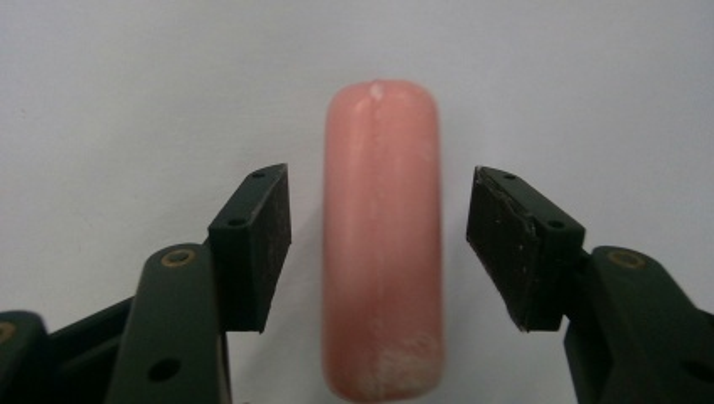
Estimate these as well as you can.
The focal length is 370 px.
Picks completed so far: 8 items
(1) Which lies at a shorter distance from the camera: the pink sausage at <383, 244> or the spot at <639, 69>?
Solution: Looks like the pink sausage at <383, 244>.
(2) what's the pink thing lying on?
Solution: It's lying on a plain whitish surface.
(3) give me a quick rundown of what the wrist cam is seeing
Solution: A single pink, sausage-shaped object with rounded ends lies on a plain whitish surface. Two dark gripper fingers are open on either side of it, not touching it. Nothing else is in view.
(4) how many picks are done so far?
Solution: 8 items have been picked so far.
(5) Distance, the pink sausage at <383, 244> to the spot at <228, 270>, in cm?
Solution: approx 3.3 cm
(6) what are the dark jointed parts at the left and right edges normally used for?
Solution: Grasping and holding objects
(7) In this picture, how far from the camera is the spot at <420, 325>, in cm?
Solution: That's 8.0 cm.
